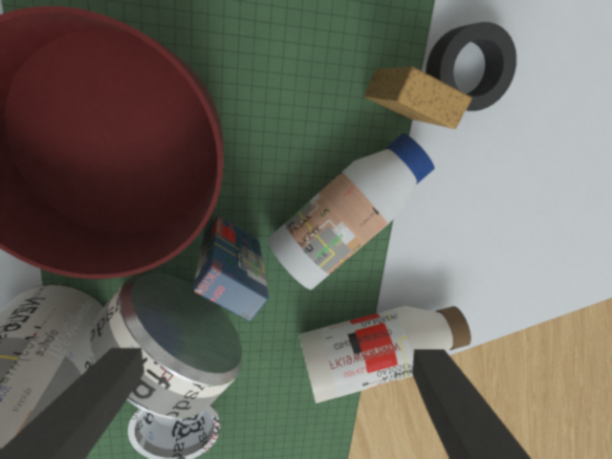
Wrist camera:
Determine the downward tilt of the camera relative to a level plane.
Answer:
67°.
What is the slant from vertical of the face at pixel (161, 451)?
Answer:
16°.
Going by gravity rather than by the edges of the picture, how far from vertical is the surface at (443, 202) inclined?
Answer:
90°.
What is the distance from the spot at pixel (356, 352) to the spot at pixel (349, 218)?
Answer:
96 mm.
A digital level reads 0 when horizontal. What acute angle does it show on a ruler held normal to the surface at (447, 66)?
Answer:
90°.
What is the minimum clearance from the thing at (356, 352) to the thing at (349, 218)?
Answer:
41 mm.
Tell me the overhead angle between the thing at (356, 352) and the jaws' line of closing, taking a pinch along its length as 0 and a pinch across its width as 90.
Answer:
11°.
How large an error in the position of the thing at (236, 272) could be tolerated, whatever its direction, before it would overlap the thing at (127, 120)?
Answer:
11 mm.
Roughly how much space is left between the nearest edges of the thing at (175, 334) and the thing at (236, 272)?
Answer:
33 mm.
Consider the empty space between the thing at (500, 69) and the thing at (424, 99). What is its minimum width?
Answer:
3 mm.
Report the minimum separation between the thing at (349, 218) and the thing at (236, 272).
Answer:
9 mm.
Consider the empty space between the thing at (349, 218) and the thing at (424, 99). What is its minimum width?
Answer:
11 mm.
